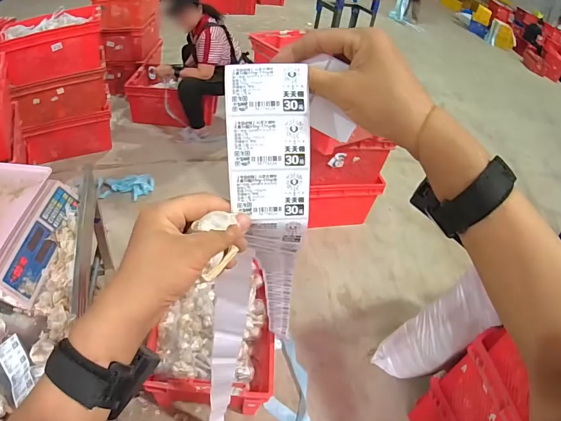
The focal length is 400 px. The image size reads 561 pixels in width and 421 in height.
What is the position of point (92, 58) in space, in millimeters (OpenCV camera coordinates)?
(-1046, -924, 1998)

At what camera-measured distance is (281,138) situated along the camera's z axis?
0.978 feet

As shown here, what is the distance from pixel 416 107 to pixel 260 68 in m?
0.118

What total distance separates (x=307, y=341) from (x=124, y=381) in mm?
1538

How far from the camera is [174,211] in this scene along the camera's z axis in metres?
0.291

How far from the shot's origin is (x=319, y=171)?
1.881 metres

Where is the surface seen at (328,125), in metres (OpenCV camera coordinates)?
(0.040, -0.070, 0.319)

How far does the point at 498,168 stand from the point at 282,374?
1477 mm

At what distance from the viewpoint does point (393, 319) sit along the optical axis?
1.906 meters

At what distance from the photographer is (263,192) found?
31.4 cm

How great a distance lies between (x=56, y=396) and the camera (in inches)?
8.15

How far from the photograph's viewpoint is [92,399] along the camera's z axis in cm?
21.4

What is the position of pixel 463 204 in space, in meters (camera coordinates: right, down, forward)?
(0.131, -0.008, 0.262)

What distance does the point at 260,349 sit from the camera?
1.420 m

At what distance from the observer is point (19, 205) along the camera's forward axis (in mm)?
774

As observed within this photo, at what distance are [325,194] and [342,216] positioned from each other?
0.213 m

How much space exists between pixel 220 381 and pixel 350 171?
4.258 feet
